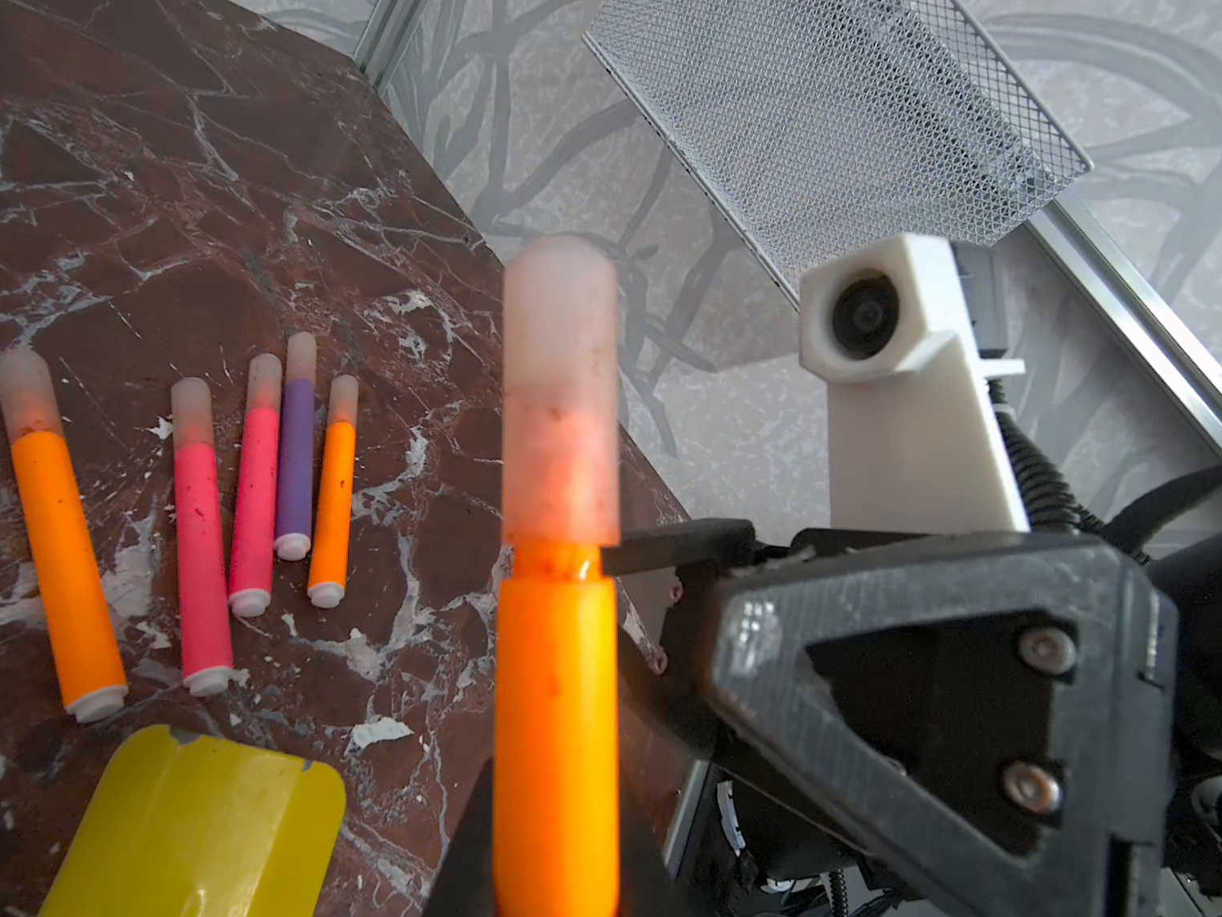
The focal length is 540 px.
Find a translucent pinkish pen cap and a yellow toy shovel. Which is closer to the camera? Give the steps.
Translucent pinkish pen cap: at (560, 393), depth ~ 6.6 cm
Yellow toy shovel: at (187, 855), depth ~ 16.5 cm
Compare the depths: 6.6 < 16.5
Answer: translucent pinkish pen cap
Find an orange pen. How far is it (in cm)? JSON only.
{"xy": [556, 736], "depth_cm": 6.0}
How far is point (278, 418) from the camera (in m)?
0.27
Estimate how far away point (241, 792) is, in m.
0.18
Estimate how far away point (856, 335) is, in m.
0.15
